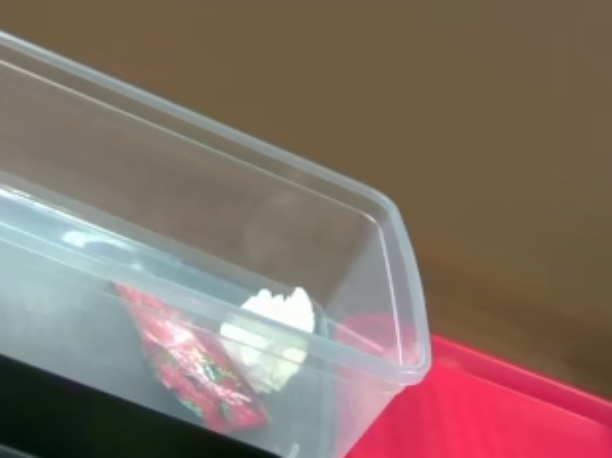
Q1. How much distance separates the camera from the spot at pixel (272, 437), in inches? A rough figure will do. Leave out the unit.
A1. 11

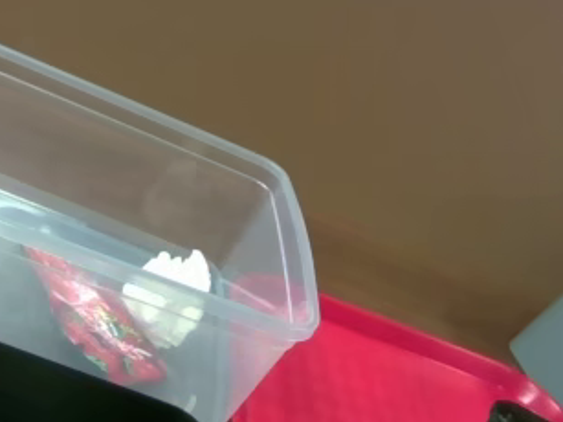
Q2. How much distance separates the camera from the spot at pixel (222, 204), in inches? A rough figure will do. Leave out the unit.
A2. 17

